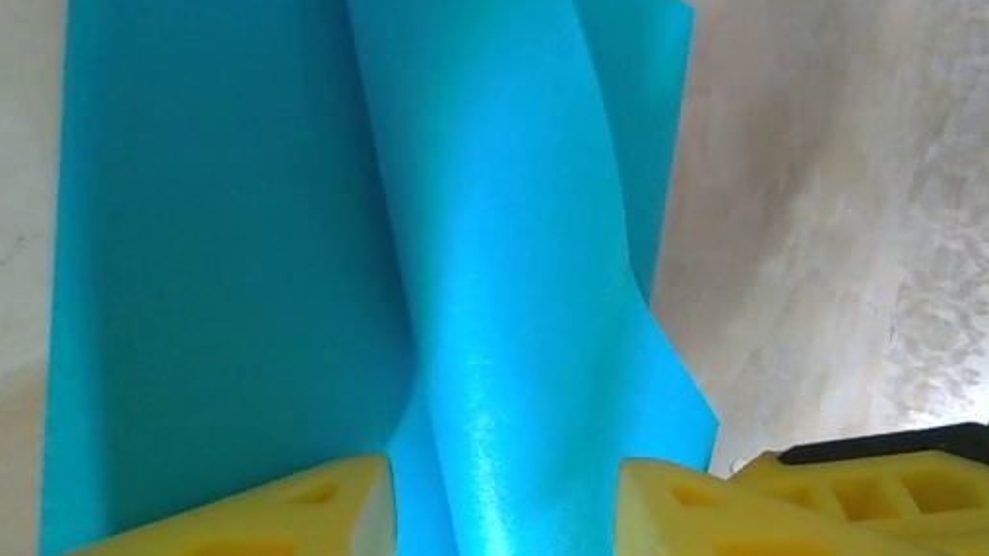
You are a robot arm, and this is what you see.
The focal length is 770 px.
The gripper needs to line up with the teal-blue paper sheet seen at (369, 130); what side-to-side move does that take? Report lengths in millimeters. Roughly 15 millimeters left for the teal-blue paper sheet seen at (369, 130).
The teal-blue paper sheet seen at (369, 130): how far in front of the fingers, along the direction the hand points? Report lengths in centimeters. Still 1.3 centimeters.
